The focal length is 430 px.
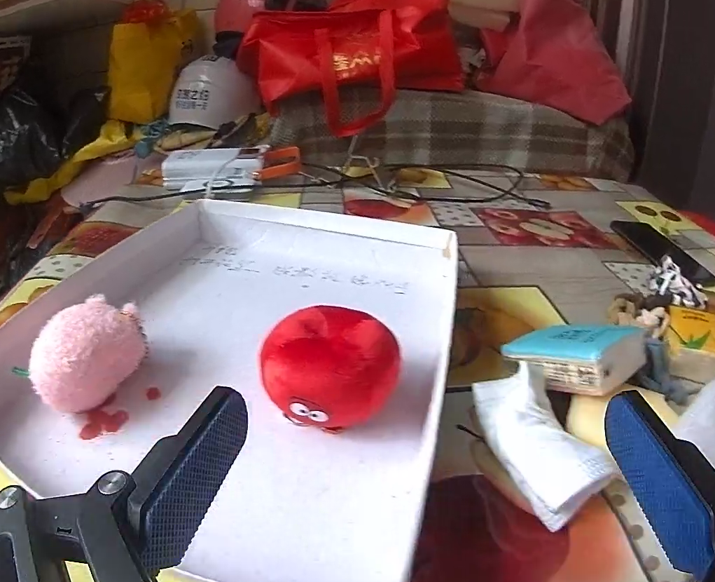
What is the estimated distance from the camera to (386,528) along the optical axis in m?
0.160

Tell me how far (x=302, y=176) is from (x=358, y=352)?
46.3 cm

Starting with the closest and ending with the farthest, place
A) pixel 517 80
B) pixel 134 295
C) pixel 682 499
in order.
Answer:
pixel 682 499, pixel 134 295, pixel 517 80

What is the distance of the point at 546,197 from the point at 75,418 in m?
0.626

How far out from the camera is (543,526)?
0.519 feet

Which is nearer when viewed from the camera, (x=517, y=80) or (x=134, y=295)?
(x=134, y=295)

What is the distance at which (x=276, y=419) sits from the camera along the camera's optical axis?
21.2 cm

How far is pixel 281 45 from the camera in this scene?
67.1 centimetres

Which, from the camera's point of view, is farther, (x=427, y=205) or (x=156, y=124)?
(x=156, y=124)

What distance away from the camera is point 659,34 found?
62.7 cm

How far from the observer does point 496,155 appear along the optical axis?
767 millimetres

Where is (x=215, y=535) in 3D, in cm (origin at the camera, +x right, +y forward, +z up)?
(-6.2, 15.2, -10.0)

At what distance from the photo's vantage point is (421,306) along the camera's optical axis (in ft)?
1.040

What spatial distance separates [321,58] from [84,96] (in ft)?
1.835

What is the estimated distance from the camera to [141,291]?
1.033 feet

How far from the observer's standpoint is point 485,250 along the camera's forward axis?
16.31 inches

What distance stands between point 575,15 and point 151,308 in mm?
873

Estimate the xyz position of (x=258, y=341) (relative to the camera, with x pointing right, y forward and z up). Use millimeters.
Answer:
(-64, 269, -32)

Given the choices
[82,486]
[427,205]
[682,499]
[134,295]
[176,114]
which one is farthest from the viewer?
[176,114]

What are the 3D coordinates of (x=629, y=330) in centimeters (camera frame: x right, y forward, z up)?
(14.5, 19.9, -2.3)

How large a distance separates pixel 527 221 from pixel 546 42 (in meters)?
0.450

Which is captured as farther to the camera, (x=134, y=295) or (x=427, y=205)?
(x=427, y=205)

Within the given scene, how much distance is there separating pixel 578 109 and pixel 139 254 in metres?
0.763
